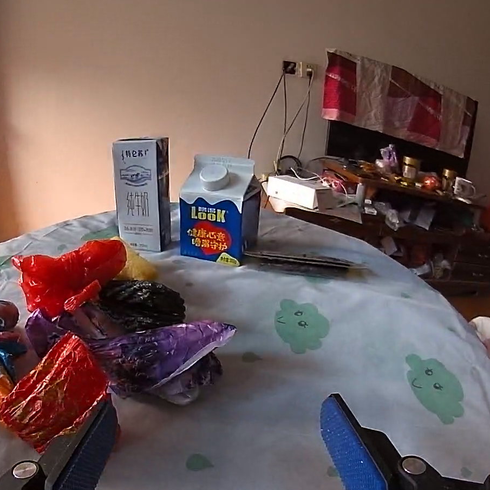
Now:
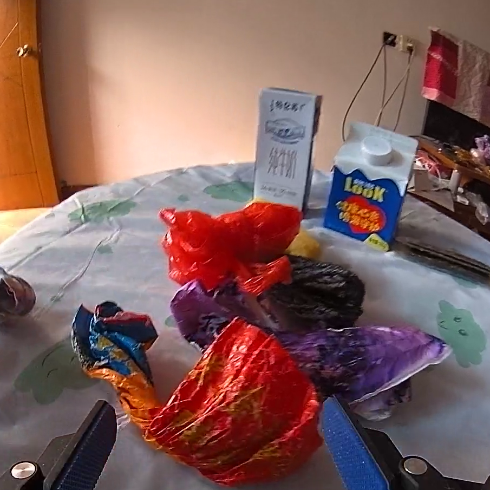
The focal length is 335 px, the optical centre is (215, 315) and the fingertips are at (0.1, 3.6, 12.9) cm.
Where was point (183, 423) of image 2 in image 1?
[16, 406]
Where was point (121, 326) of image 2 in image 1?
[0, 342]
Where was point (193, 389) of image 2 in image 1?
[28, 383]
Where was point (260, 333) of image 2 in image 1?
[78, 341]
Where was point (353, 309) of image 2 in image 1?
[176, 317]
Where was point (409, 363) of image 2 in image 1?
[199, 350]
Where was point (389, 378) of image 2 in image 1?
[182, 364]
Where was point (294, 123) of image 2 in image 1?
[141, 168]
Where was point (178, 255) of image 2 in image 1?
[28, 291]
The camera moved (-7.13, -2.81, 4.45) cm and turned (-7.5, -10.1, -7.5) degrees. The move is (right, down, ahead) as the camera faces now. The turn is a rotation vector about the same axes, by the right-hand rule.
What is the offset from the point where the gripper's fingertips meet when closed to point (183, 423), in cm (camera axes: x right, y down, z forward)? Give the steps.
In image 1: (16, 406)
Lens distortion: too large to triangulate
Estimated depth ≈ 13.3 cm
Right of the camera = (x − centre x) × depth / focal length = (183 − 215) × 13.3 / 335 = -1.3 cm
Down from the camera = (y − centre y) × depth / focal length = (423 − 315) × 13.3 / 335 = 4.3 cm
Offset = (right, down, depth) − fingertips = (-1.3, 4.3, 13.3) − (0.1, 3.6, 12.9) = (-1.4, 0.7, 0.4) cm
Between the fingers? yes
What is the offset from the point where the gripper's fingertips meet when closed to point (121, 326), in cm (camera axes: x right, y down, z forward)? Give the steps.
In image 1: (0, 342)
Lens distortion: too large to triangulate
Estimated depth ≈ 17.2 cm
Right of the camera = (x − centre x) × depth / focal length = (121 − 215) × 17.2 / 335 = -4.8 cm
Down from the camera = (y − centre y) × depth / focal length = (326 − 315) × 17.2 / 335 = 0.6 cm
Offset = (right, down, depth) − fingertips = (-4.8, 0.6, 17.2) − (0.1, 3.6, 12.9) = (-4.9, -3.0, 4.3) cm
Between the fingers? no
